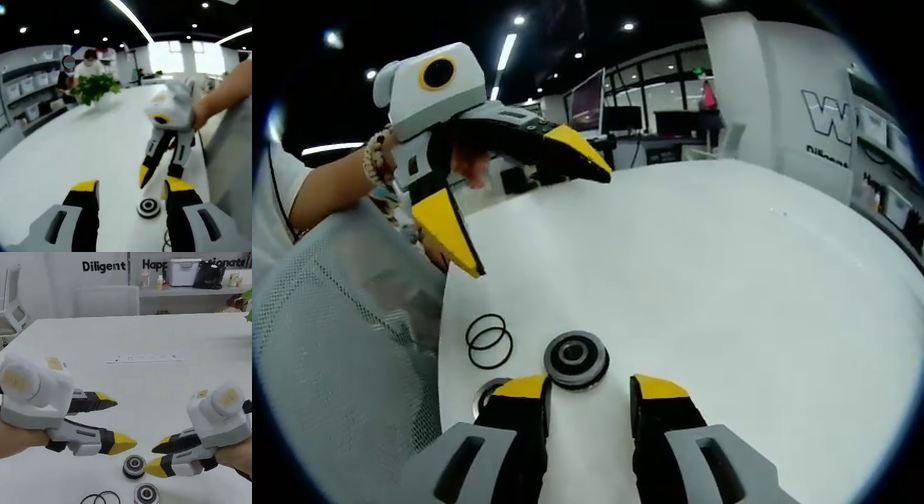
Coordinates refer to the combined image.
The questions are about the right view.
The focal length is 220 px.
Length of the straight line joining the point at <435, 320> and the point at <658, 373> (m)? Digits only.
0.253
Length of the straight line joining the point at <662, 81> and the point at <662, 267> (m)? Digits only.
3.629
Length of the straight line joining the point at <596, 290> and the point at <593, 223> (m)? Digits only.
0.144
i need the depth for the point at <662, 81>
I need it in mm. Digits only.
2346
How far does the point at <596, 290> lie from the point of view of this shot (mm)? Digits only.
209
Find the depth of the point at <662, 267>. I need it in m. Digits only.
0.220
